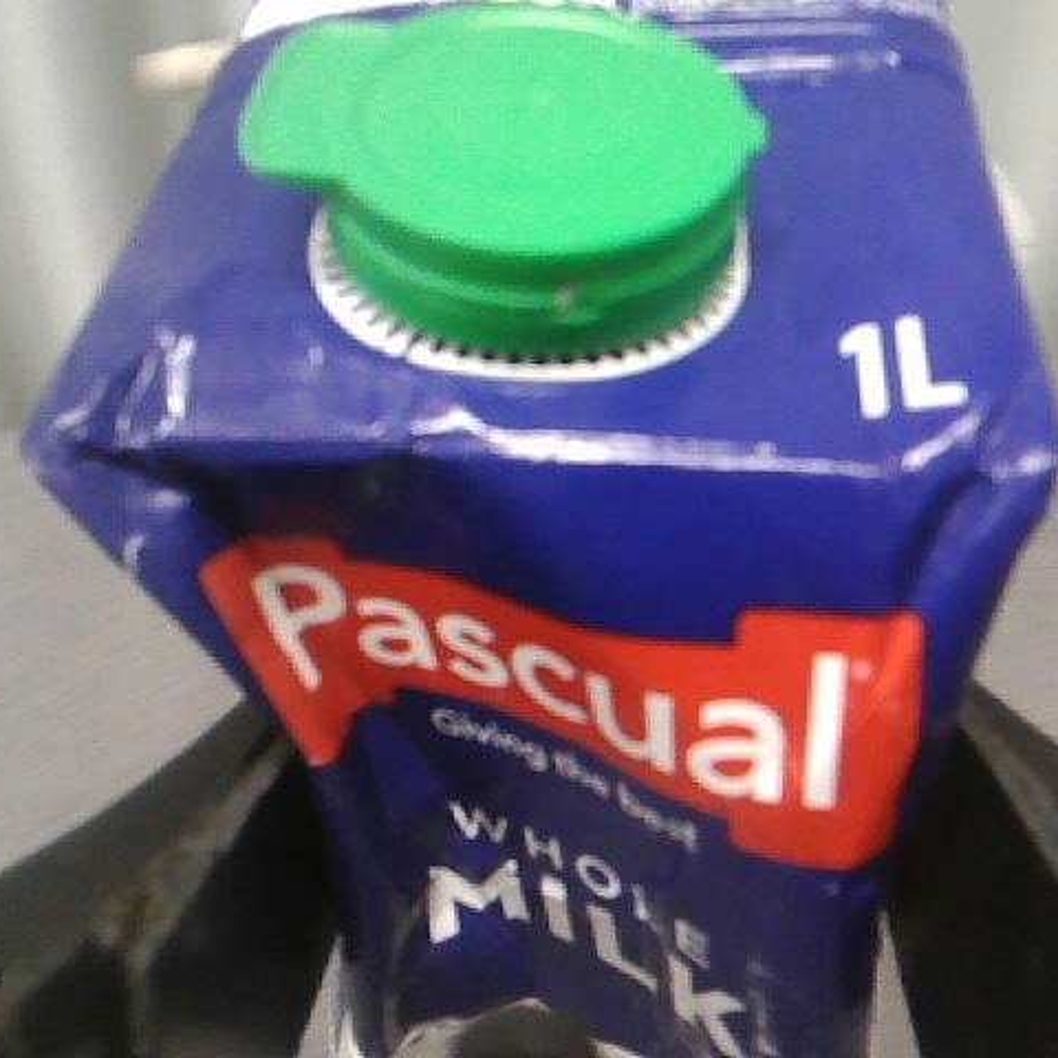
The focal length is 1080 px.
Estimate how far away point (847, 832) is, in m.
0.08
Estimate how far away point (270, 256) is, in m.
0.07
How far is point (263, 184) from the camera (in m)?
0.08
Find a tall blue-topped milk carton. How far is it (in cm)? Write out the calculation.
Location: (558, 554)
Edges: (87, 529), (1032, 529)
Size in pixels = 1032 - 87 = 945 px
True size ~ 5.7 cm
Distance = focal length * true size / size in pixels = 1080 * 5.7 / 945 = 6.5 cm
